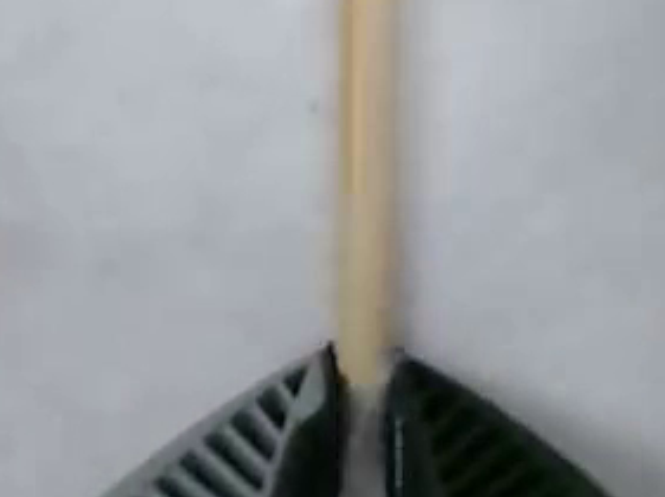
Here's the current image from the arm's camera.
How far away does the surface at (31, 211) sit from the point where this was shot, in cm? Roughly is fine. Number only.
12
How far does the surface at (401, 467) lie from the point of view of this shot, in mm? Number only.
114
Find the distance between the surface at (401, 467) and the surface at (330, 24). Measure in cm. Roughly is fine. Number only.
5
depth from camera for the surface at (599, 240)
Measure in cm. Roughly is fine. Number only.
11
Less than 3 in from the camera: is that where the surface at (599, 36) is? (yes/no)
No
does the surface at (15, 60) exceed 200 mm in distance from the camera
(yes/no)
No
